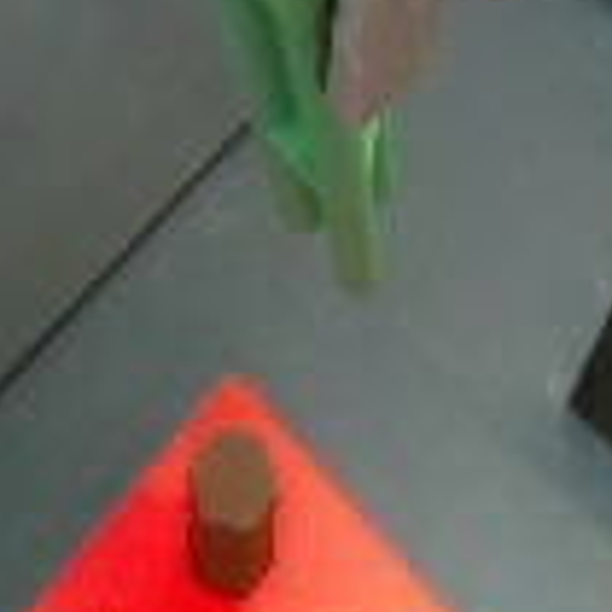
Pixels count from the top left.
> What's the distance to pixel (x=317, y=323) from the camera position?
48.7 centimeters.
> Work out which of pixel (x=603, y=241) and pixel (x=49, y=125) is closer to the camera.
Pixel (x=49, y=125).
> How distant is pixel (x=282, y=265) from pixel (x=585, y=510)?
17.3 centimeters.
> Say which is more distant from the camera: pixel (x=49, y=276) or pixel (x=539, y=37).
Pixel (x=539, y=37).
